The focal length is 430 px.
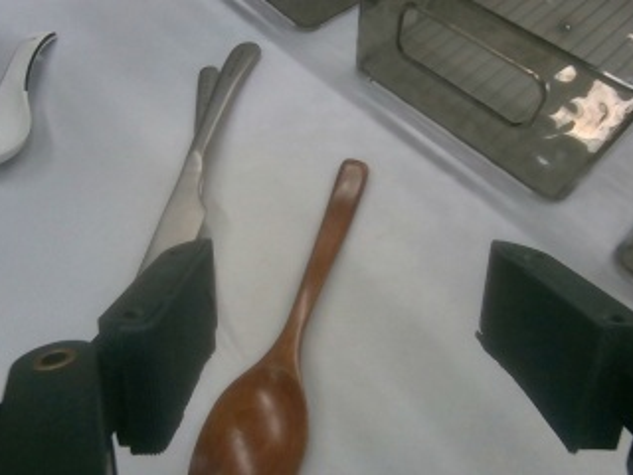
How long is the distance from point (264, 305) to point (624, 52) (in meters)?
0.28

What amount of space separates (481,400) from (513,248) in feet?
0.38

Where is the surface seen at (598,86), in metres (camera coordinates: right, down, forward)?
(0.110, -0.059, 0.168)

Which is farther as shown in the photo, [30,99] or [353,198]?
[30,99]

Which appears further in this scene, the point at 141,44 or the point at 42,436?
the point at 141,44

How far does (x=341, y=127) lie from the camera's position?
0.840ft

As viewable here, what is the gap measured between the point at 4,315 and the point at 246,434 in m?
0.14

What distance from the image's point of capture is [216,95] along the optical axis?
26.4 cm

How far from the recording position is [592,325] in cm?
6.8

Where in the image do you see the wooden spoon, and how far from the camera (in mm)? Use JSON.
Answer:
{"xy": [293, 343], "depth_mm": 183}

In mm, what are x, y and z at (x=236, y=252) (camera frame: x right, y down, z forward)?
(-41, 8, 218)

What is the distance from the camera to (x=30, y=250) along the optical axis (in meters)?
0.22

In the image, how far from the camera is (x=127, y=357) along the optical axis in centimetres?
6.5

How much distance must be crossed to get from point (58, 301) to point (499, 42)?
0.24m

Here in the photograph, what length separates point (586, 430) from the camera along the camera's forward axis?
0.07 metres

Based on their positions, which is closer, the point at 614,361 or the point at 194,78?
the point at 614,361

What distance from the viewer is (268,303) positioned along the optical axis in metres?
0.20

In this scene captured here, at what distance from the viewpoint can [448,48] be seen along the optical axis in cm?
21.2
